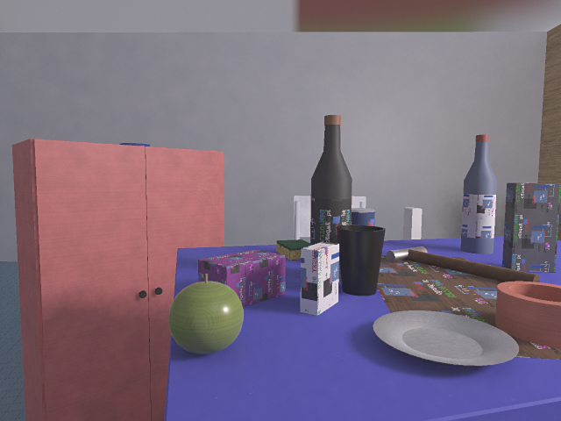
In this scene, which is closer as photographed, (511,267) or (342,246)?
(342,246)

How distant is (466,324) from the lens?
45.4cm

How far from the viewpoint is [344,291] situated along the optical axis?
2.035 ft

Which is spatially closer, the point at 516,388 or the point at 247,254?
the point at 516,388

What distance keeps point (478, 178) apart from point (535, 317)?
595 millimetres

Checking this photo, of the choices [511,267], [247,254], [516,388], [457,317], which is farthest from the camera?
[511,267]

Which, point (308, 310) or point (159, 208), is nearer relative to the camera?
point (308, 310)

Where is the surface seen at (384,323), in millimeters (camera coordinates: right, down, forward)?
(125, 135, 453)

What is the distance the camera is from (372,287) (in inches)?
23.74

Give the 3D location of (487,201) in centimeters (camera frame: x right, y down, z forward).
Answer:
(51.8, -2.3, 94.4)

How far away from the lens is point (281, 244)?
2.997ft

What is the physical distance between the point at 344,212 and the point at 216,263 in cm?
26.0

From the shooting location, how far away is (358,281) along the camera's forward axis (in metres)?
0.598

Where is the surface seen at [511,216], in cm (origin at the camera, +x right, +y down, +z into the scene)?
(47.3, 1.2, 77.3)

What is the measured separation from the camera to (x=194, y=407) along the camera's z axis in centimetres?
30.5

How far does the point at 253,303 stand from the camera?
0.559 meters

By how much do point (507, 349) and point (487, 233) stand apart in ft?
2.106

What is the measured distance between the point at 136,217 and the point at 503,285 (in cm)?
117.3

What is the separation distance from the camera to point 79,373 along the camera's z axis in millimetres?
1245

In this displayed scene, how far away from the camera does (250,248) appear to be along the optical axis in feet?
3.306

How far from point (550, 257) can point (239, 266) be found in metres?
0.646

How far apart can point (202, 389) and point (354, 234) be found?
1.102 feet

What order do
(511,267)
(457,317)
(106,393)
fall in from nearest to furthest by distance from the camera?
(457,317)
(511,267)
(106,393)
